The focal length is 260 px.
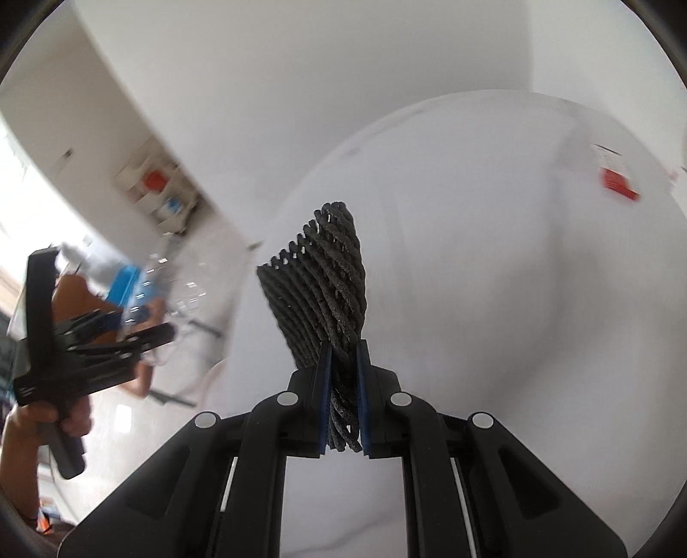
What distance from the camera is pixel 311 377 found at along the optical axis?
95mm

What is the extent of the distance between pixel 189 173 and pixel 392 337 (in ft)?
4.235

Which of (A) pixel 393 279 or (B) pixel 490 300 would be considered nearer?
(B) pixel 490 300

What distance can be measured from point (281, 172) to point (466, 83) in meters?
0.935

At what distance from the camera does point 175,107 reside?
0.769 metres

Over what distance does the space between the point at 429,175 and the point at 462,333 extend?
275mm

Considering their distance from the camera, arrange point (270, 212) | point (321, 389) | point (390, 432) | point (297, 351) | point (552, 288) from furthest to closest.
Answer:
point (270, 212) → point (552, 288) → point (297, 351) → point (321, 389) → point (390, 432)

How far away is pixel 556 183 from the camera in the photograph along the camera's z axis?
321mm

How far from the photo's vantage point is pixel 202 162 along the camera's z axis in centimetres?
104.8

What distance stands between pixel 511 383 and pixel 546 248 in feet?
0.621

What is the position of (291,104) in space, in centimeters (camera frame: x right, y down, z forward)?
(-20.3, -70.6, 86.6)

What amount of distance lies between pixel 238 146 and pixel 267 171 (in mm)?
195

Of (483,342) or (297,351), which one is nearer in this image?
(297,351)

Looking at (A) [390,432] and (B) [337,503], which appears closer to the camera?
(A) [390,432]

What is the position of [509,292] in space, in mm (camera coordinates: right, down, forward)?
(197, 12, 271)

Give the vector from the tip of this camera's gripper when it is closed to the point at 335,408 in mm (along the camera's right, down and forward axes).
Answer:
(-5, 32, 2)

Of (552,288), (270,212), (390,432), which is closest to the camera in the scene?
(390,432)

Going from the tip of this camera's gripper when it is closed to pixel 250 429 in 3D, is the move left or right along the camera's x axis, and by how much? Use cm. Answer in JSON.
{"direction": "left", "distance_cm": 2.6}

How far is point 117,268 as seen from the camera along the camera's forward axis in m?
1.658

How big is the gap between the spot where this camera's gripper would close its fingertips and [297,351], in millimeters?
34

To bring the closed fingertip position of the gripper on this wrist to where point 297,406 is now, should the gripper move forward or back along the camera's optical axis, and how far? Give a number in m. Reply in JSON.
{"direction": "back", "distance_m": 0.054}

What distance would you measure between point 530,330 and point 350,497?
0.267 m

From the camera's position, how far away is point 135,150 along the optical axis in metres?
1.627

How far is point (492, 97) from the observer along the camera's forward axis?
1.655 feet

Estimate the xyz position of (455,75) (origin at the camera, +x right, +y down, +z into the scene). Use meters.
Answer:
(0.449, -0.821, 0.743)

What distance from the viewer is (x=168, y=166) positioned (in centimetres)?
185.8

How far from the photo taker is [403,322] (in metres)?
0.297
